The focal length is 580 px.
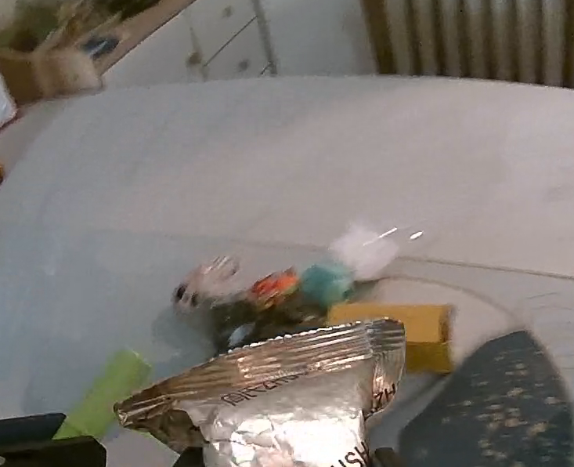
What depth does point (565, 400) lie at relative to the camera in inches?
11.90

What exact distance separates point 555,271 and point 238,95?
0.451 m

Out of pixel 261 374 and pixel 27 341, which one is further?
pixel 27 341

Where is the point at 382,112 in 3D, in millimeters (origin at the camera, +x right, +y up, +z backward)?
(99, 129, -597)

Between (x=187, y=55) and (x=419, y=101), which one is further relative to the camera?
(x=187, y=55)

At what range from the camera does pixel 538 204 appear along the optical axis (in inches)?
17.36

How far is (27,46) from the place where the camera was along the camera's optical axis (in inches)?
38.53

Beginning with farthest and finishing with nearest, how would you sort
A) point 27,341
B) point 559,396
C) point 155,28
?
1. point 155,28
2. point 27,341
3. point 559,396

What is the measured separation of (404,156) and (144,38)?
66.1cm

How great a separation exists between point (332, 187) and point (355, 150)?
60 mm

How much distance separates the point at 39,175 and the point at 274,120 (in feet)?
0.976

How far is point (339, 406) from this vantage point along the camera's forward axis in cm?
11.9

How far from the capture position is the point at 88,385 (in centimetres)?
39.3

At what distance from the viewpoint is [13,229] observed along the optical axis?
23.28 inches

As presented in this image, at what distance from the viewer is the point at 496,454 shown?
11.33 inches

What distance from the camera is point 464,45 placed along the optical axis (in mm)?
1073

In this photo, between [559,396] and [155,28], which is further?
[155,28]

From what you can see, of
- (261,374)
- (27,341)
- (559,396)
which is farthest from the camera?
(27,341)

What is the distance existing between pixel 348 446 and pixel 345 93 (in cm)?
57.1

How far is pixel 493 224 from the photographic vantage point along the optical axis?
1.420 ft

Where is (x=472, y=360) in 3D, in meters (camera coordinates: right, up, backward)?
(0.116, -0.077, -0.343)

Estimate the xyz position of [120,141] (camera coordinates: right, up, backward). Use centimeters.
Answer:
(-20.2, 11.5, -68.3)
